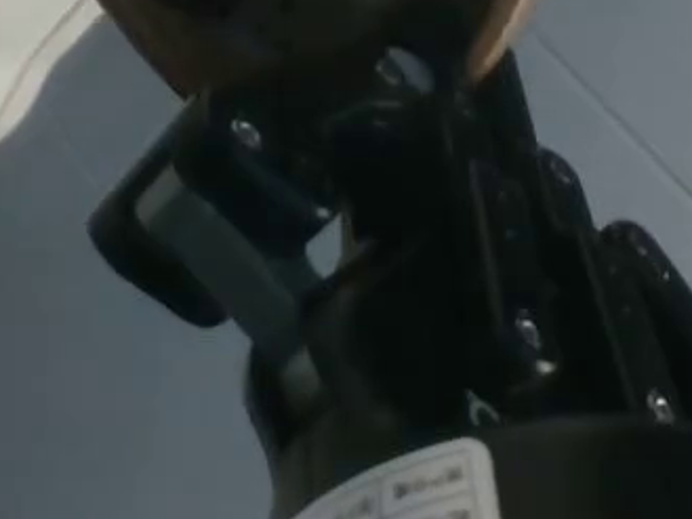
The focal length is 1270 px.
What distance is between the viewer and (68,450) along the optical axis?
1.205m

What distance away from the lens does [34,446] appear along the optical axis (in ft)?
3.999

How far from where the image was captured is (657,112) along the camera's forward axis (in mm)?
969

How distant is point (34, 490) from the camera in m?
1.236

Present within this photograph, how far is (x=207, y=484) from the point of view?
1.155 m
